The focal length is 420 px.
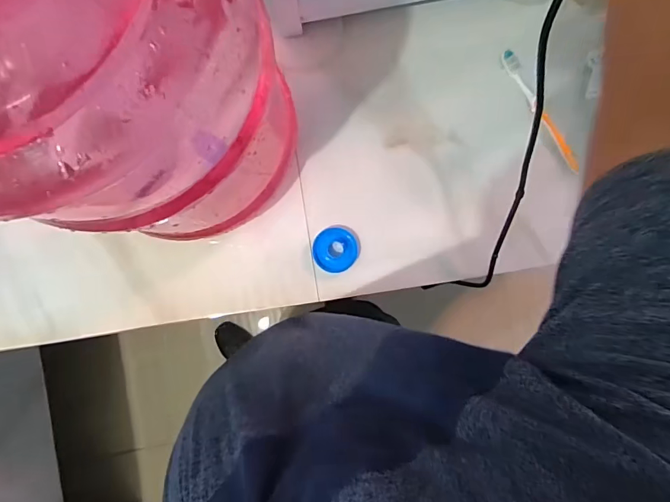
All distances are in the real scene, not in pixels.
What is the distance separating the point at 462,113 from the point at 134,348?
1.33 meters

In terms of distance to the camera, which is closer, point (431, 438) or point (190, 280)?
point (431, 438)

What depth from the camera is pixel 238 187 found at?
46.6cm

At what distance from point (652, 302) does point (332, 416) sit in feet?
0.73

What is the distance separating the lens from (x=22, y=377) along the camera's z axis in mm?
935

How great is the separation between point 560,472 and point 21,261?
24.11 inches

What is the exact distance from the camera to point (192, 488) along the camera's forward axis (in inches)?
13.78

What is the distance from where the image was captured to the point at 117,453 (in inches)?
53.91

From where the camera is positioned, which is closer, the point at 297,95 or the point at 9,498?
the point at 297,95

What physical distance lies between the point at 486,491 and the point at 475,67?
0.50m

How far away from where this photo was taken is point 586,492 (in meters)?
0.17

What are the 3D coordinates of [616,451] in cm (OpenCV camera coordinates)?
(11.5, 8.2, 17.3)

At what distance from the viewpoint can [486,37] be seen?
1.722ft

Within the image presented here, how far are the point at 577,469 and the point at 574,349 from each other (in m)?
0.06

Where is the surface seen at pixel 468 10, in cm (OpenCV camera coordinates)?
(16.4, -29.4, 51.8)

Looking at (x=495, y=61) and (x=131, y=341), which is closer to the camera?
(x=495, y=61)

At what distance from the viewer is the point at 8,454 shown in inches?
35.02

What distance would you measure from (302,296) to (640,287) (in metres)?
0.39

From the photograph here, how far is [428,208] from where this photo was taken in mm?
536

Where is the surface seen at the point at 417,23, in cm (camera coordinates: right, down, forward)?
(10.5, -28.9, 53.9)

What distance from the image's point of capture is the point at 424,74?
55.9 centimetres

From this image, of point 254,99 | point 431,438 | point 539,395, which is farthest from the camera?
point 254,99

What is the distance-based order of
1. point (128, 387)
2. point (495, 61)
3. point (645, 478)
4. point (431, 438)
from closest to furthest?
point (645, 478) < point (431, 438) < point (495, 61) < point (128, 387)
